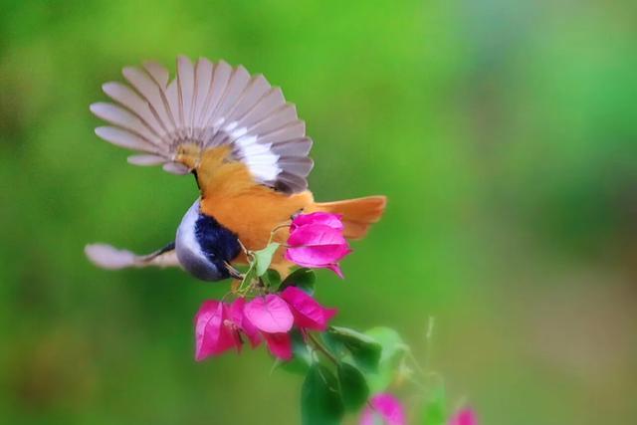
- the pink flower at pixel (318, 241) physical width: 2.5 centimeters
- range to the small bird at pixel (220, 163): 65.0 centimeters
